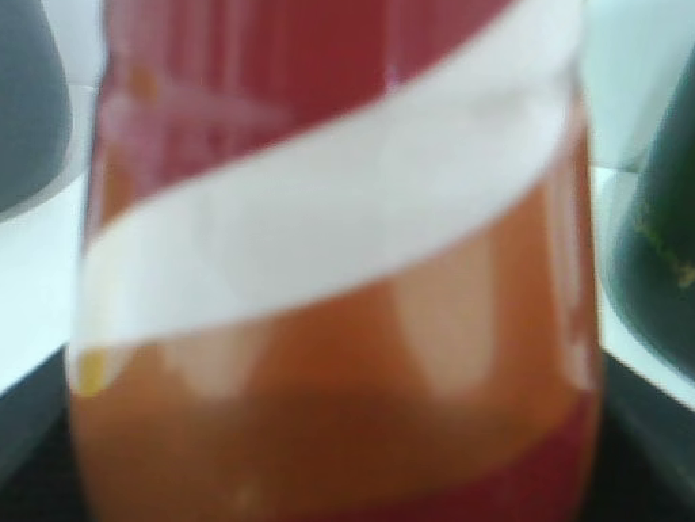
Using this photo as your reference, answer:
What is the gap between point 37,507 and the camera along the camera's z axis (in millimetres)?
81

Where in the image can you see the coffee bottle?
[338, 251]

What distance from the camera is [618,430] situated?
0.268ft

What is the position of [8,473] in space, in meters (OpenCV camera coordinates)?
(-0.036, 0.023, 0.073)

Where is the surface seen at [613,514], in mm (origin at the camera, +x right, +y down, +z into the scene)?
(32, 30, 83)

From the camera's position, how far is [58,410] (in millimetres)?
87

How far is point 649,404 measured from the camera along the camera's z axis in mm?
86

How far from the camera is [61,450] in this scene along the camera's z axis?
8.8 centimetres

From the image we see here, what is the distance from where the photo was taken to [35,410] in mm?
84

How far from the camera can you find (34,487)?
8.0 centimetres

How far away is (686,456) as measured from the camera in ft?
0.24
